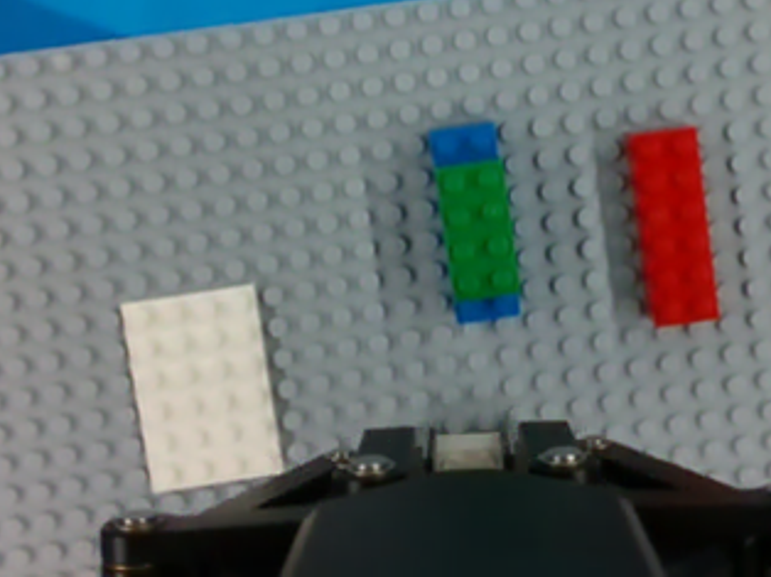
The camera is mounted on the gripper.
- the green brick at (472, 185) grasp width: 1.6 cm
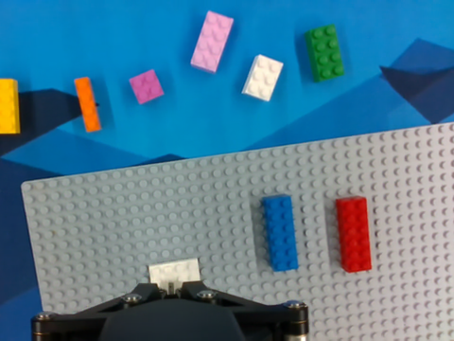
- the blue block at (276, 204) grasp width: 1.7 cm
